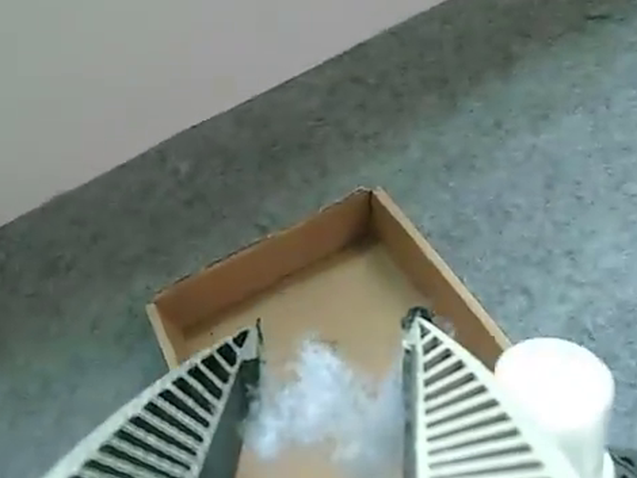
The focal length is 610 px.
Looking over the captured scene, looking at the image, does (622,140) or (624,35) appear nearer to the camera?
(622,140)

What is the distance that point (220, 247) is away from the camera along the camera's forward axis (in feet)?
1.33

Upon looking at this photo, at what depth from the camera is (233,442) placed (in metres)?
0.11

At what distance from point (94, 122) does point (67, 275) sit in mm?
112

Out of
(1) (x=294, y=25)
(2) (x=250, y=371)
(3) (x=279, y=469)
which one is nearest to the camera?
(2) (x=250, y=371)

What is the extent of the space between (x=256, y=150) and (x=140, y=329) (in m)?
0.16

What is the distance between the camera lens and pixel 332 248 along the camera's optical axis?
38.6cm

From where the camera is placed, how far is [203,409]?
10.6 centimetres

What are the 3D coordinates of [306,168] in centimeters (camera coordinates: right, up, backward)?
(-0.8, 5.0, -43.8)

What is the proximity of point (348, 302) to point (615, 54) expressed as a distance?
0.28 meters

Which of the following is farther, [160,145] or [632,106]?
[160,145]

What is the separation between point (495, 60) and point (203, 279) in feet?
0.93

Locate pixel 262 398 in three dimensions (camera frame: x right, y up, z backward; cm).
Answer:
(-1.2, -3.3, -12.6)

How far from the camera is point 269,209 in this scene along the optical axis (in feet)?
1.38

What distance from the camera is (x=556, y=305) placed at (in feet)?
1.15

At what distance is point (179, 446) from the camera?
0.10m

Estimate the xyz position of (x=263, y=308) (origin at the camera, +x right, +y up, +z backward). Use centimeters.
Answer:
(-3.4, -4.2, -37.2)

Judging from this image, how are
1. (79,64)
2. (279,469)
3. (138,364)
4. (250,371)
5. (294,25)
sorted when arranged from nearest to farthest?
(250,371) → (279,469) → (138,364) → (79,64) → (294,25)

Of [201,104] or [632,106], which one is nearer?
[632,106]

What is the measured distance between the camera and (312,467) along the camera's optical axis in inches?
12.35

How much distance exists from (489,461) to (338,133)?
381 millimetres

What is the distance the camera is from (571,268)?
36.4cm

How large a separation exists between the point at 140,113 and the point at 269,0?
0.406ft
